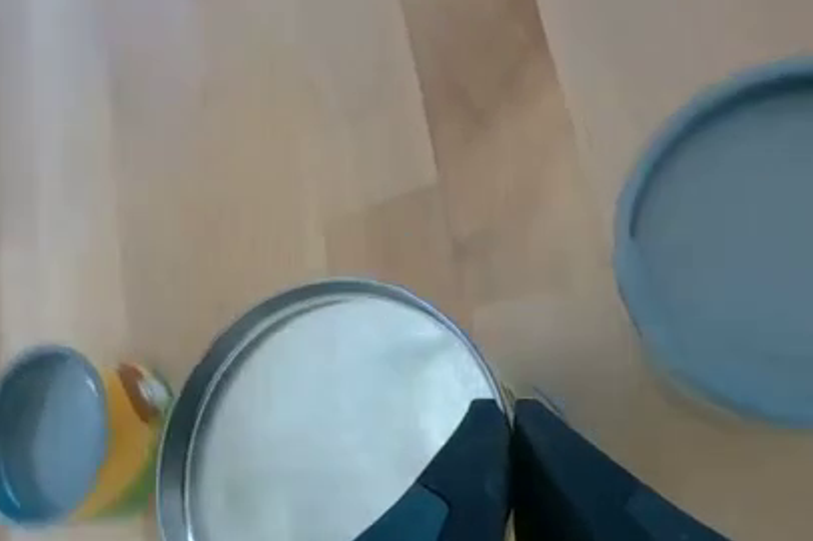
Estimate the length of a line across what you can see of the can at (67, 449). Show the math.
True size: about 5.7 cm
Opposite edges: (54, 521), (86, 358)
Size in pixels = sqrt((86 - 54)^2 + (521 - 358)^2) = 166 px
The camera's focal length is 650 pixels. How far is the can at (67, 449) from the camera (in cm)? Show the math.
Depth = focal length * true size / size in pixels = 650 * 5.7 / 166 = 22.3 cm
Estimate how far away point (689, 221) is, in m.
0.120
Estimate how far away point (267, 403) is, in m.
0.133
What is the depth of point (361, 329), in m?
0.131
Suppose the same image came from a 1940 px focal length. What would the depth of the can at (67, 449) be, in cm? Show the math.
Depth = focal length * true size / size in pixels = 1940 * 5.7 / 166 = 66.6 cm
